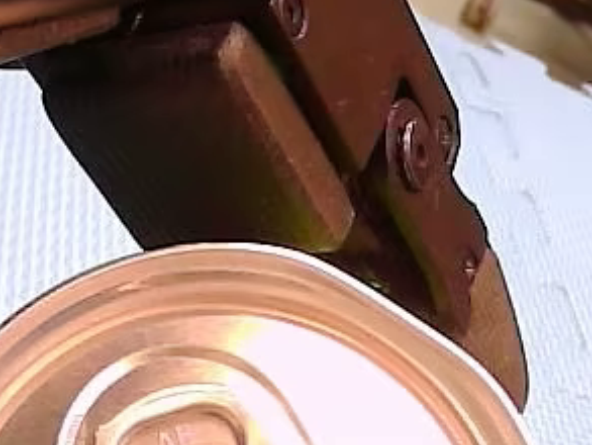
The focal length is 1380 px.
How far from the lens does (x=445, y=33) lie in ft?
2.11

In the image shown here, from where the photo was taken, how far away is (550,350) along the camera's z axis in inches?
18.06

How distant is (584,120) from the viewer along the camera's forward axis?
643mm

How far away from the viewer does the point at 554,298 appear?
490 millimetres
